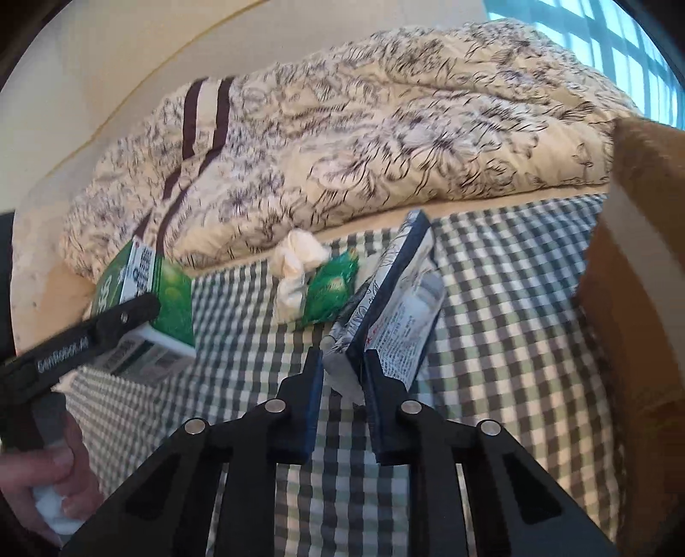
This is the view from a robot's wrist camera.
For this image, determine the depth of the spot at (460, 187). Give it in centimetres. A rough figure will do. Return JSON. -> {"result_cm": 25}
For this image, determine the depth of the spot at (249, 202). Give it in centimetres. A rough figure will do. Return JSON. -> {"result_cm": 32}
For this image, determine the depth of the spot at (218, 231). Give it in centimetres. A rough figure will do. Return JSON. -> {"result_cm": 33}
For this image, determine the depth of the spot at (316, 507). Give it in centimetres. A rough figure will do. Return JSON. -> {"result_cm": 13}
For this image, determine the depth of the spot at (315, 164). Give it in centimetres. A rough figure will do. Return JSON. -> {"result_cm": 29}
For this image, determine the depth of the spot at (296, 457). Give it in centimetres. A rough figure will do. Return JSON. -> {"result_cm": 6}
